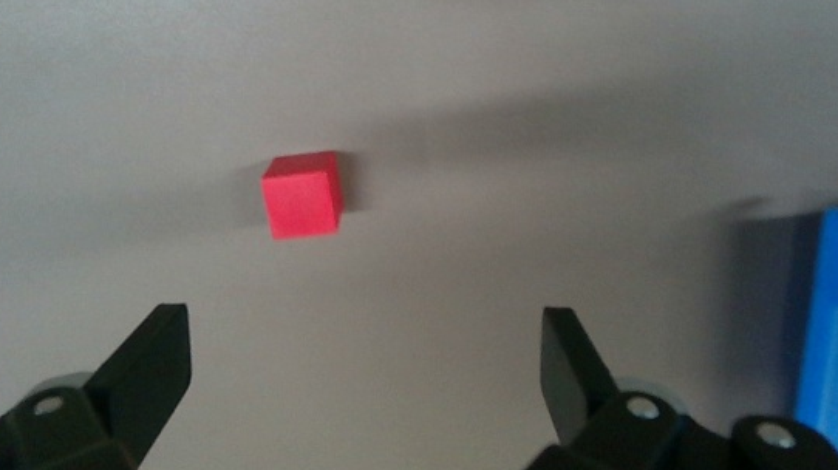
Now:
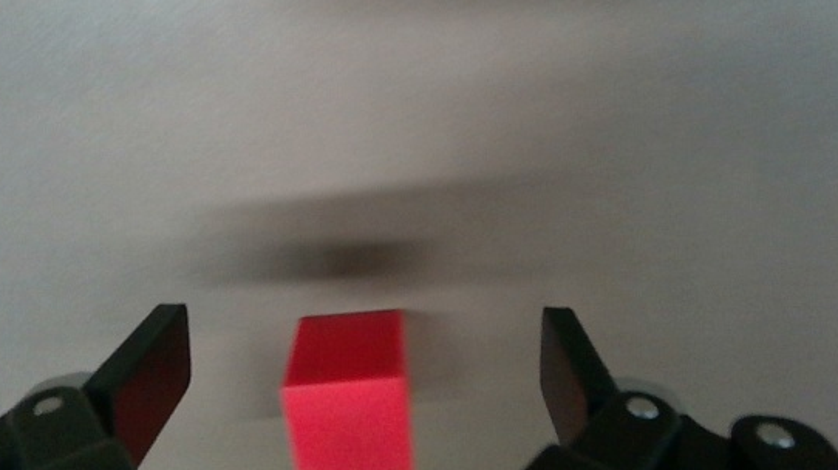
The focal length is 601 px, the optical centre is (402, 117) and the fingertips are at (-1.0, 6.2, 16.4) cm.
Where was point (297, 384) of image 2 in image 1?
[271, 177]
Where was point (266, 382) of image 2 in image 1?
[250, 198]
